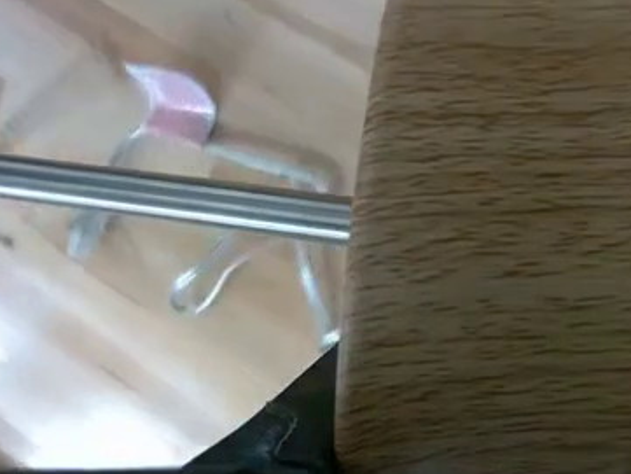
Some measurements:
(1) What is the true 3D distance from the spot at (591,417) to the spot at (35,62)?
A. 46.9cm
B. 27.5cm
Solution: A
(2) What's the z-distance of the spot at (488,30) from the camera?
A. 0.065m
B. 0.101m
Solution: A
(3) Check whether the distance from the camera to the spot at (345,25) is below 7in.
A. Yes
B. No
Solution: B
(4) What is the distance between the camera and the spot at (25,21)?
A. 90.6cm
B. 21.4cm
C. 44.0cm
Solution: C
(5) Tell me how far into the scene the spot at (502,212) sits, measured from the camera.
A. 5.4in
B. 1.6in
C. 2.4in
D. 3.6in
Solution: C
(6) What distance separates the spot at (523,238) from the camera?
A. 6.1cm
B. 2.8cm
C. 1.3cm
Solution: A
